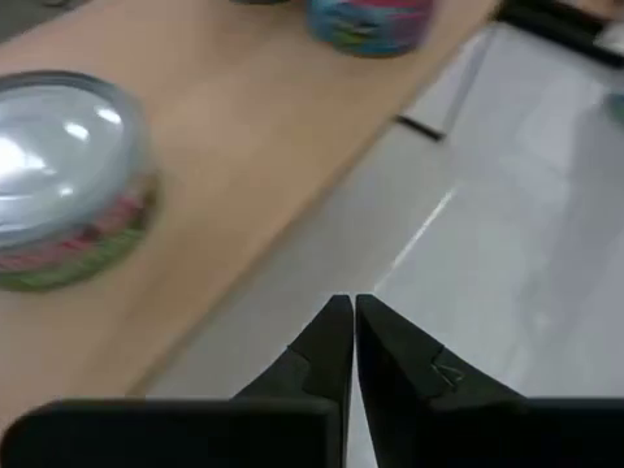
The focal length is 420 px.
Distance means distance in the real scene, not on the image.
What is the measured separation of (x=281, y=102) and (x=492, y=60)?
0.389 m

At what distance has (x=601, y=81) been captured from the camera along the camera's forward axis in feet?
1.584

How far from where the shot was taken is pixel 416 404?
6.0 cm

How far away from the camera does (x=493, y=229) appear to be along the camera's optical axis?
14.22 inches

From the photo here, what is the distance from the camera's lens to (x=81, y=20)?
23.5cm

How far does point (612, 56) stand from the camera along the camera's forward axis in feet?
1.618

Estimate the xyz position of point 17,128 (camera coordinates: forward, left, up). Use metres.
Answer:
(0.143, 0.100, 0.036)

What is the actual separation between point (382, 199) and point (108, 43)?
23.7cm

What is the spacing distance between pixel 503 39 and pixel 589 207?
25.6cm

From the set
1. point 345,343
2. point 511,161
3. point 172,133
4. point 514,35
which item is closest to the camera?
point 345,343

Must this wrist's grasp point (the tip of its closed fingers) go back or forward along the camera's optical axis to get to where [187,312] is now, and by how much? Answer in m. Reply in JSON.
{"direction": "forward", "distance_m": 0.039}

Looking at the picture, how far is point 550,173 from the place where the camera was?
15.80 inches

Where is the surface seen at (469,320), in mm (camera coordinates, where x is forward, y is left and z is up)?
(314, -119, -65)

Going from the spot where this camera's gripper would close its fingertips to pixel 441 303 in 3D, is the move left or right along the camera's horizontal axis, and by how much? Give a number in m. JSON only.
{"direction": "right", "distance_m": 0.088}

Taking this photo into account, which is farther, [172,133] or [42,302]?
[172,133]

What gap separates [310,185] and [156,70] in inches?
4.15

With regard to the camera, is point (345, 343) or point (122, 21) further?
point (122, 21)

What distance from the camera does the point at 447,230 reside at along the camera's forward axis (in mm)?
358

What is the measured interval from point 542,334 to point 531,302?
2.6cm

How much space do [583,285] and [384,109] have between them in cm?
24.4

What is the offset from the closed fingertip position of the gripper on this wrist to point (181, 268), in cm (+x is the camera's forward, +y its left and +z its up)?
(4.8, 6.0, 0.7)

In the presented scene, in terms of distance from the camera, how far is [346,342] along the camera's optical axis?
0.077 meters

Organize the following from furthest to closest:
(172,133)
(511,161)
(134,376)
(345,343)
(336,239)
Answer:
(511,161) → (336,239) → (172,133) → (134,376) → (345,343)

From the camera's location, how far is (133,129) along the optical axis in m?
0.149

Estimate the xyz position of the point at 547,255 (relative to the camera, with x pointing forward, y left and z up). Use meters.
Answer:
(0.350, -0.198, -0.018)

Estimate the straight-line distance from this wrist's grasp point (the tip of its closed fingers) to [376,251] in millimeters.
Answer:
237

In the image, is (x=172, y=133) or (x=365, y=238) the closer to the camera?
(x=172, y=133)
